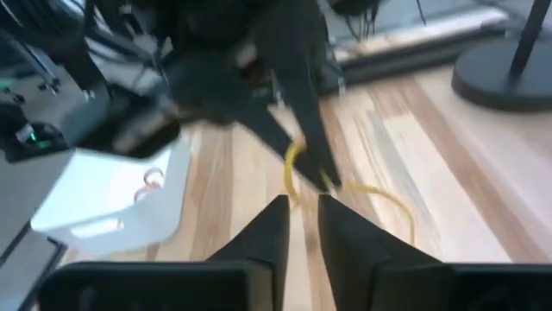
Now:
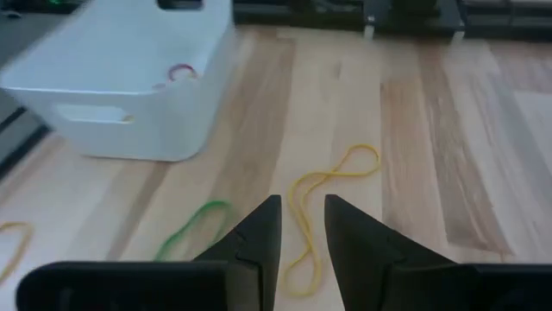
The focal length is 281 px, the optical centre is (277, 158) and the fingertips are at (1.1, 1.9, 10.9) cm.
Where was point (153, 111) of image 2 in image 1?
[138, 215]
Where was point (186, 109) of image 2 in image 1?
[159, 206]
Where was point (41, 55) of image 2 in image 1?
[52, 199]
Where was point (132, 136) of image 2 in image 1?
[126, 234]
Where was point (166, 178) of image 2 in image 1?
[158, 253]
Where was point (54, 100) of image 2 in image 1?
[69, 227]
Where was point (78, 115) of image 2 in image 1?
[87, 233]
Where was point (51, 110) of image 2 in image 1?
[67, 234]
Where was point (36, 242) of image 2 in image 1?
out of view
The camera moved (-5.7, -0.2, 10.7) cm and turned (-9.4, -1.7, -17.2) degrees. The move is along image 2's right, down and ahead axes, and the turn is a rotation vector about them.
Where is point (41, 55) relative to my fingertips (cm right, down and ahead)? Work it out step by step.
Same point in image 1: (52, 199)
Lens distortion: small
Corrected for the turn = (52, 199) rotated by (9.4, 1.7, 17.2) degrees = (68, 87)
Disparity in y = 87 − 55 = 32 px
Pixels from centre = 87 − 158 = -71 px
Depth = (focal length × move down − pixels from centre × move ahead) / disparity = (281 × (-0.2) − (-71) × 10.7) / 32 = (-56.2 − (-759.7)) / 32 = 703.5 / 32 = 22.0 cm
Right of the camera ≈ -18.7 cm
Down from the camera ≈ -8.1 cm
From the fingertips = (right, down, depth) − fingertips = (-18.7, -8.1, 22.0) − (1.1, 1.9, 10.9) = (-19.8, -10.0, 11.1) cm
Between the fingers? no
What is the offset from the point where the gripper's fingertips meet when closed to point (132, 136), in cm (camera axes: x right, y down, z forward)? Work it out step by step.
Same point in image 1: (126, 234)
Lens distortion: small
Corrected for the turn = (126, 234) rotated by (9.4, 1.7, 17.2) degrees = (131, 141)
Disparity in y = 141 − 136 = 5 px, too small to triangulate
Depth ≈ 21.7 cm
Right of the camera = (x − centre x) × depth / focal length = (132 − 277) × 21.7 / 281 = -11.2 cm
Down from the camera = (y − centre y) × depth / focal length = (136 − 158) × 21.7 / 281 = -1.7 cm
From the fingertips = (right, down, depth) − fingertips = (-11.2, -1.7, 21.7) − (1.1, 1.9, 10.9) = (-12.3, -3.6, 10.8) cm
Between the fingers? no
